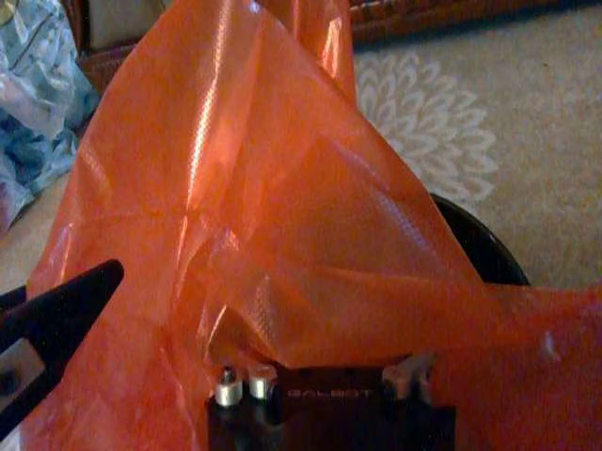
The photo places pixel (577, 198) at a depth of 456 mm.
Checking pixel (547, 107) against pixel (19, 169), the one with less depth is pixel (547, 107).
Pixel (35, 30) lies at roughly 707 mm from the camera.
Relative to the camera, pixel (479, 93) sits at a depth of 570 mm.
Depth-wise, of pixel (492, 170) and pixel (2, 129), the nearer is pixel (492, 170).
